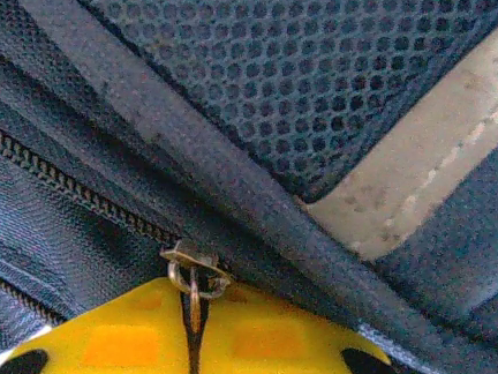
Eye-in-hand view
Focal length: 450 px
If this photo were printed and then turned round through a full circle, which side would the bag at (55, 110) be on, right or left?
left
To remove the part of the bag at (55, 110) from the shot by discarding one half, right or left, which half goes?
left
